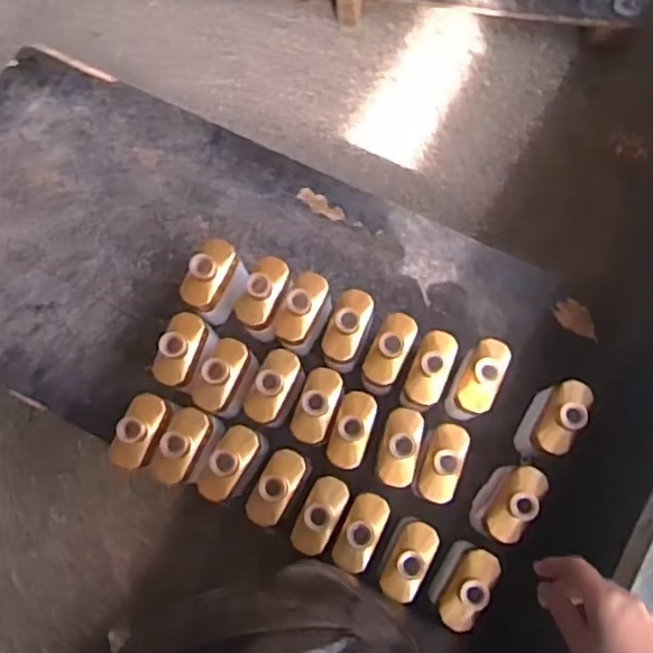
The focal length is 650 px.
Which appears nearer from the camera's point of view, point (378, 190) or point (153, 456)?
point (153, 456)

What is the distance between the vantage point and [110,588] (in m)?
1.303

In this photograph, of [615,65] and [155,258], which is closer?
[155,258]

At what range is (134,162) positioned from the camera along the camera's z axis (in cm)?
124.9

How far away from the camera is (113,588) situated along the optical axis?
51.32 inches

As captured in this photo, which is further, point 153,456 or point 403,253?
point 403,253

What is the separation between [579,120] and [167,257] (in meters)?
1.138

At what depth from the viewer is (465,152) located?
1622mm

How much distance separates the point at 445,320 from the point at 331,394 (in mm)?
279

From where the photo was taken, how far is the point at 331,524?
91.3cm

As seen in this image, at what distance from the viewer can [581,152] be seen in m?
1.675

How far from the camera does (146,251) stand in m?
1.207

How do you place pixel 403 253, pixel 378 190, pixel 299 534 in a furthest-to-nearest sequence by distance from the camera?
1. pixel 378 190
2. pixel 403 253
3. pixel 299 534

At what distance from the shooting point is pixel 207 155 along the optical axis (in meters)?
1.241

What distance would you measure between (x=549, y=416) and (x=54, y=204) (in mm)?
960

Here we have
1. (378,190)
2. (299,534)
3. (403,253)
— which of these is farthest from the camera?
(378,190)

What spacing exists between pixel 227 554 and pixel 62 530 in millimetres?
375

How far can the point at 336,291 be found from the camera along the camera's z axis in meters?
1.173

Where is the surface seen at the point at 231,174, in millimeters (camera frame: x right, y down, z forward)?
(-181, -290, 1233)

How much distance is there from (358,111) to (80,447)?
3.427 ft

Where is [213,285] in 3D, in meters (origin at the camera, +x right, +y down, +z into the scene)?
(-0.182, -0.066, 1.041)

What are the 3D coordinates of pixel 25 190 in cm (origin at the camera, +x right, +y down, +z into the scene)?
(-57.9, -26.2, 124.2)

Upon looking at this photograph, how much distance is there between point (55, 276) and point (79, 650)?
740mm
